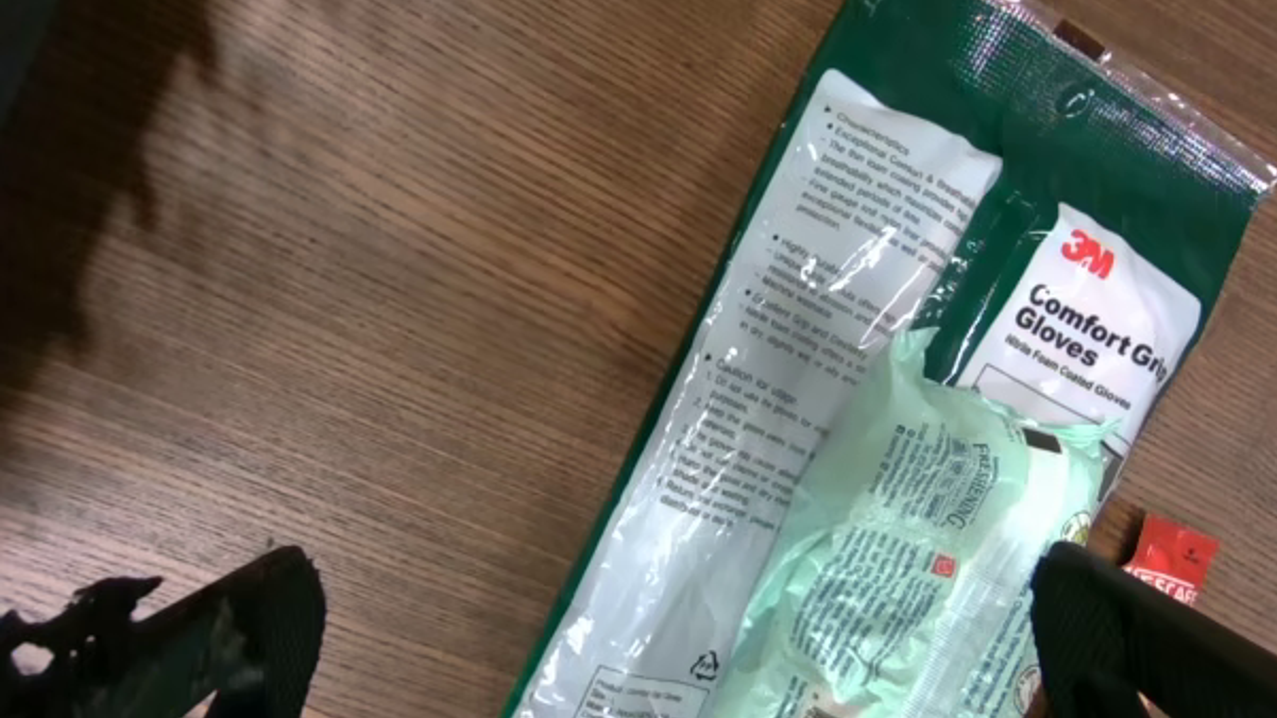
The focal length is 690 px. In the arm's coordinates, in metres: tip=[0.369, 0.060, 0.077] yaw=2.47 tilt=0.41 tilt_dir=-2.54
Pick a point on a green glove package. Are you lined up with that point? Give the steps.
Green glove package: at (1003, 200)
Spot straight below the gripper: (637, 447)
Gap right in the picture ≈ 0.095 m
Gap up in the picture ≈ 0.067 m
Picture right, in the arm's axes = (cos(yaw), sin(yaw)) = (cos(2.47), sin(2.47)) = (-0.783, 0.622)
Picture up, in the arm's axes = (-sin(yaw), cos(yaw)) = (-0.622, -0.783)
Move = gap right × picture right + gap up × picture up = 0.095 × (-0.783, 0.622) + 0.067 × (-0.622, -0.783) = (-0.116, 0.007) m
Goal = tip + move = (0.369, 0.060) + (-0.116, 0.007) = (0.253, 0.067) m
Length of the move = √((-0.116)² + 0.007²) = 0.116 m
Lined up (within 0.02 m)? 0.116 ≥ 0.02, so no
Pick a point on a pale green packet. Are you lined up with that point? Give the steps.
Pale green packet: at (946, 487)
Spot straight below the gripper: (637, 447)
Gap right in the picture ≈ 0.065 m
Gap up in the picture ≈ 0.000 m
Picture right, in the arm's axes = (cos(yaw), sin(yaw)) = (cos(2.47), sin(2.47)) = (-0.783, 0.622)
Picture up, in the arm's axes = (-sin(yaw), cos(yaw)) = (-0.622, -0.783)
Move = gap right × picture right + gap up × picture up = 0.065 × (-0.783, 0.622) + 0.000 × (-0.622, -0.783) = (-0.051, 0.040) m
Goal = tip + move = (0.369, 0.060) + (-0.051, 0.040) = (0.318, 0.100) m
Length of the move = √((-0.051)² + 0.040²) = 0.065 m
Lined up (within 0.02 m)? 0.065 ≥ 0.02, so no
